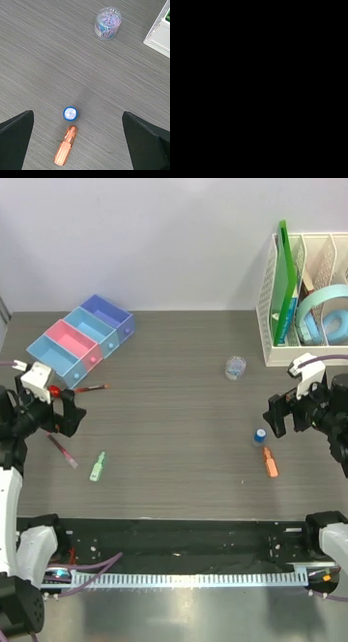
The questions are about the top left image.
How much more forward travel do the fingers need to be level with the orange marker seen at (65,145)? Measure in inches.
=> 1.8 in.
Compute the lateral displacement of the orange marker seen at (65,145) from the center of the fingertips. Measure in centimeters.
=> Left by 2.8 cm.
